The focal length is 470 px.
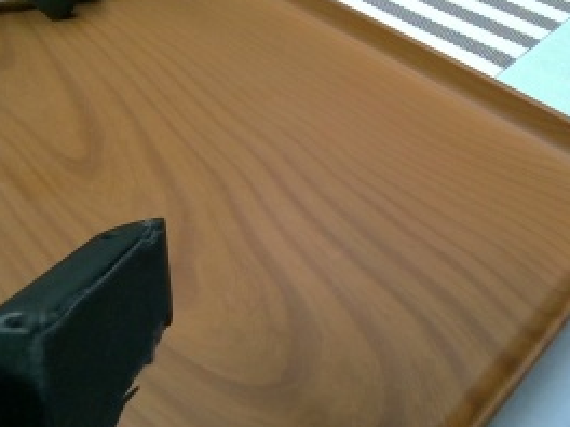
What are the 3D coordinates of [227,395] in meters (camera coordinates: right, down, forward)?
(-0.016, 0.051, 0.136)

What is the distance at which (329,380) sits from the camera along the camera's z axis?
0.134 metres

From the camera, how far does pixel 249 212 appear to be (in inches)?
6.89

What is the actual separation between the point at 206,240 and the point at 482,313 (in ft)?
0.313

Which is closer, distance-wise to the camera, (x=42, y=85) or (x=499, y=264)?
(x=499, y=264)

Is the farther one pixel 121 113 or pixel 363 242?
pixel 121 113

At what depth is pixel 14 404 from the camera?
6.1 centimetres

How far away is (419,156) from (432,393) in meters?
0.091

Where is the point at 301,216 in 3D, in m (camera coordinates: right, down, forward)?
(0.006, 0.001, 0.171)

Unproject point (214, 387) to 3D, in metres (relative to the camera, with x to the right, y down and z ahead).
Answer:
(-0.019, 0.049, 0.138)

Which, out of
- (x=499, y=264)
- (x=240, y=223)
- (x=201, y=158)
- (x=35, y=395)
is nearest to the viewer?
(x=35, y=395)

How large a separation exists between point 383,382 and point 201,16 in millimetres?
218

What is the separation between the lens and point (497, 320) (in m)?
0.137

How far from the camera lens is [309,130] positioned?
0.649ft

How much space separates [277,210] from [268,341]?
0.050 metres

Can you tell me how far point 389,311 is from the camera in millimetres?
144

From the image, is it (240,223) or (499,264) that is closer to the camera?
(499,264)

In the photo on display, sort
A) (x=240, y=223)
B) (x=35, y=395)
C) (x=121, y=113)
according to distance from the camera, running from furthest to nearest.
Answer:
(x=121, y=113) > (x=240, y=223) > (x=35, y=395)

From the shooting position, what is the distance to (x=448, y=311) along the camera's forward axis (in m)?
0.141

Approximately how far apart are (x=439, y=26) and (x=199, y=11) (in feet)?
0.437

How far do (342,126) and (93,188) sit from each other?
0.102 m

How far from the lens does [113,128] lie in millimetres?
213

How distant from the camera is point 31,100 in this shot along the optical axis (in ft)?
0.763
